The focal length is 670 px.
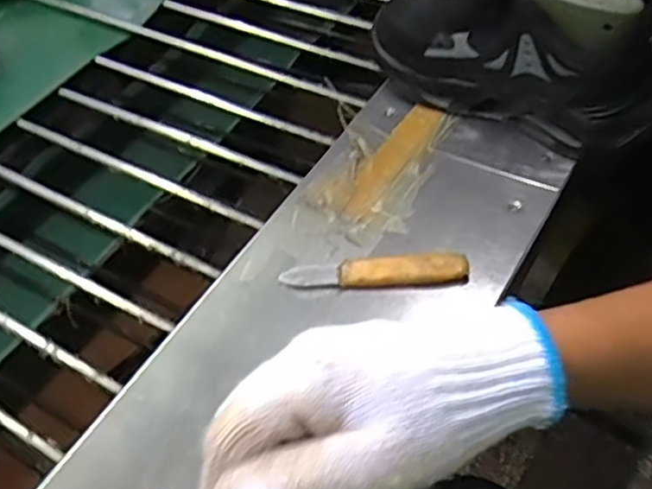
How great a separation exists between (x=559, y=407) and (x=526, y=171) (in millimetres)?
409

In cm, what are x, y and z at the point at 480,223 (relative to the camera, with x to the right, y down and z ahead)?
(14.5, -1.9, 61.9)

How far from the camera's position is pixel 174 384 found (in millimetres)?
558

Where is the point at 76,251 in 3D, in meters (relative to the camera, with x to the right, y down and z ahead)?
(-0.410, 0.015, 1.159)

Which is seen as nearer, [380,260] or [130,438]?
[130,438]

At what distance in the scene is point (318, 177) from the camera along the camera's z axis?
0.69 meters

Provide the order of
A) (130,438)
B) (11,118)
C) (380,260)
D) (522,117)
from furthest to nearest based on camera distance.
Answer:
(11,118) → (522,117) → (380,260) → (130,438)

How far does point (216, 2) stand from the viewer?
101.2cm

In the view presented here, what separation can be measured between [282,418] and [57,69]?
827mm

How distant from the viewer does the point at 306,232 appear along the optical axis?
648mm

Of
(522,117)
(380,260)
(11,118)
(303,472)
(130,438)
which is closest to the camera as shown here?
(303,472)

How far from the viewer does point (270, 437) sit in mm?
266

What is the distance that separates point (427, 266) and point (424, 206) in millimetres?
85

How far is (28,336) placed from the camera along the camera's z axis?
0.66m

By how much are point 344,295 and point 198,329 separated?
0.424 feet

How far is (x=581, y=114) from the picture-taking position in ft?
2.06

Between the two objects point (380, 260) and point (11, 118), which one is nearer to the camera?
point (380, 260)

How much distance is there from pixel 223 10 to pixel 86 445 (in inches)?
26.79

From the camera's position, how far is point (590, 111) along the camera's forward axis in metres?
0.62

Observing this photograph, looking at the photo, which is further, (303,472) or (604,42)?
(604,42)

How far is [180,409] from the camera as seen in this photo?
1.794 ft

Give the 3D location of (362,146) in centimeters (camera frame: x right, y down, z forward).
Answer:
(4.0, -10.0, 69.9)

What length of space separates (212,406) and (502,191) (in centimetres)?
33.3
